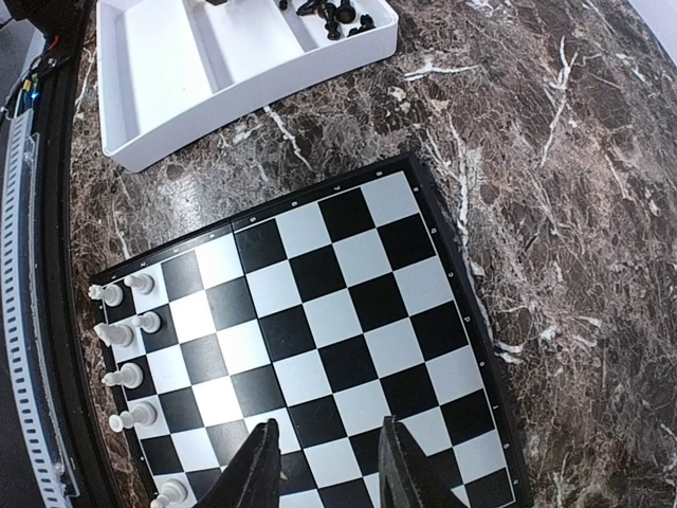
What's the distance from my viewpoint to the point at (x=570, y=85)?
The point at (x=570, y=85) has a depth from the camera of 263 mm.
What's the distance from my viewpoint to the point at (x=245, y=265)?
The point at (x=245, y=265) has a depth from the camera of 248 mm.
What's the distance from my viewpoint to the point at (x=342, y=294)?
The point at (x=342, y=294) has a depth from the camera of 237 mm.
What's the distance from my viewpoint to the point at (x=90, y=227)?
The point at (x=90, y=227) has a depth from the camera of 290 mm.
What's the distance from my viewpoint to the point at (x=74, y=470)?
The point at (x=74, y=470) has a depth from the camera of 246 mm.
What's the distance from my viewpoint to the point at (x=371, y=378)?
The point at (x=371, y=378) has a depth from the camera of 224 mm.
